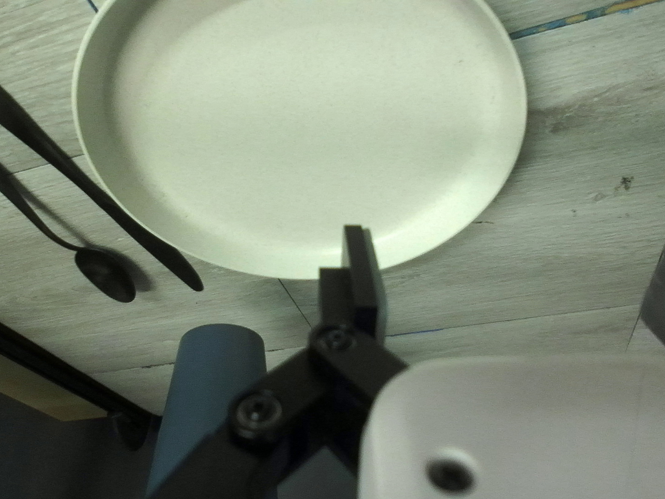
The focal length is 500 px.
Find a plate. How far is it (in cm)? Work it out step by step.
Pixel: (289, 118)
Endpoints: (80, 139), (521, 139)
Apparent span = 521 - 80 = 441 px
Physical span: about 25.0 cm
Distance from the camera = focal length * physical span / apparent span = 500 * 25.0 / 441 = 28.3 cm
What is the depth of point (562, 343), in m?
0.529
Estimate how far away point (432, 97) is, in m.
0.282
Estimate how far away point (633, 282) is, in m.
0.433
